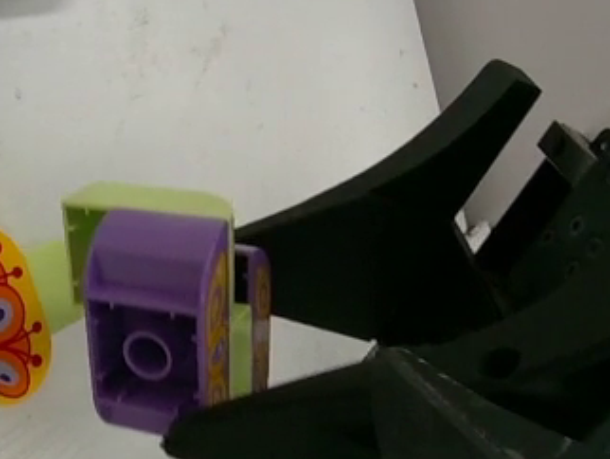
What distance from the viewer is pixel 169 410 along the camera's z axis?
0.18 meters

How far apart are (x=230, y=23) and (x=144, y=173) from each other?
0.393 ft

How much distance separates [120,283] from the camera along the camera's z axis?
174 mm

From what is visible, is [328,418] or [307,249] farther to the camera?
[307,249]

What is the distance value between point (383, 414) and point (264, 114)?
320 millimetres

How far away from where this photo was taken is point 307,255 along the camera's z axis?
0.790 feet

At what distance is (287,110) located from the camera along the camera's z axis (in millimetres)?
467

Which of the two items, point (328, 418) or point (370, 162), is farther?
point (370, 162)

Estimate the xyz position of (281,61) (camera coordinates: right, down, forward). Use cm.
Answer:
(-1.6, -10.3, 46.6)

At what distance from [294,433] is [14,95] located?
19.3cm

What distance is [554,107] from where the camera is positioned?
2.219 feet

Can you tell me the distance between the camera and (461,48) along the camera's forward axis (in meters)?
0.69

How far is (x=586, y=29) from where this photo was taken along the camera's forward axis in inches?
25.31

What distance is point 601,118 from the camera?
0.729 ft

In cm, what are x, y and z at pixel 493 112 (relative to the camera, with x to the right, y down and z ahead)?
(5.4, -3.3, 22.5)

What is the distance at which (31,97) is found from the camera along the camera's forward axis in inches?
11.79

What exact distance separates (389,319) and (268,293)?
5.5cm

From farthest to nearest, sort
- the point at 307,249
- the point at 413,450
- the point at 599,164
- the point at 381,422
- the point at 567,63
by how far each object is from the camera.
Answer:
the point at 567,63 > the point at 307,249 > the point at 599,164 > the point at 381,422 > the point at 413,450

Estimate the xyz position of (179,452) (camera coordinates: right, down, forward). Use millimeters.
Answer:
(-31, 55, 178)

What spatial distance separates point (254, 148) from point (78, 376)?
18.1cm

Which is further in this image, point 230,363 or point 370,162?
point 370,162

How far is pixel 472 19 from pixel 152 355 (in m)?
0.57

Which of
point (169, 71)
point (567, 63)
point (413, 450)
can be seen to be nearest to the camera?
point (413, 450)
